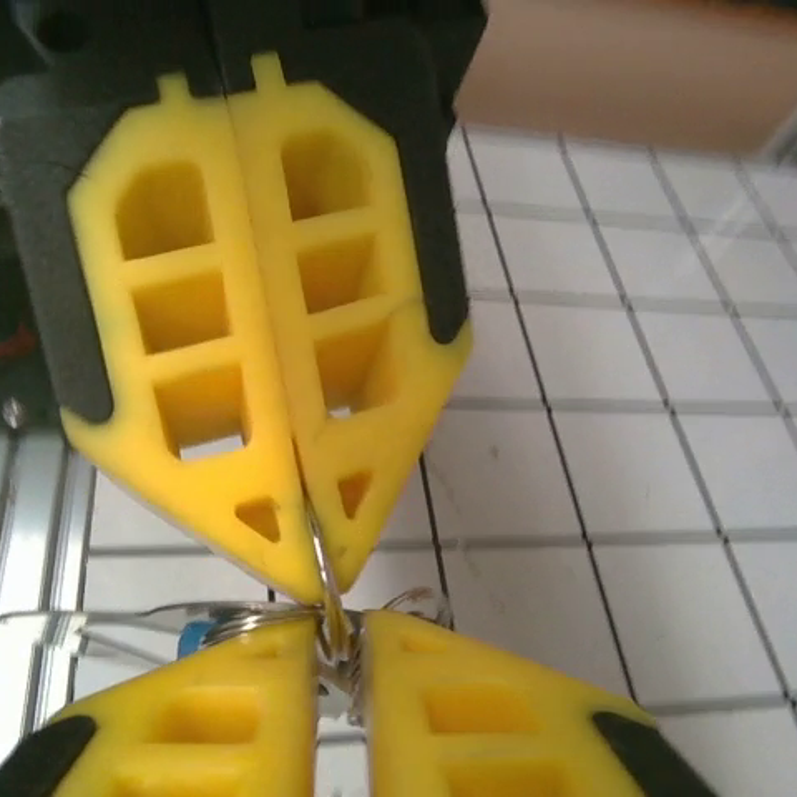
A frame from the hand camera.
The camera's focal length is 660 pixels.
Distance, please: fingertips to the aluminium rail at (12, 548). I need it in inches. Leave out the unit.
12.0
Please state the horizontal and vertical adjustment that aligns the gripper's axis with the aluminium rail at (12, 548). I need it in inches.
left by 6.7, then down by 5.9
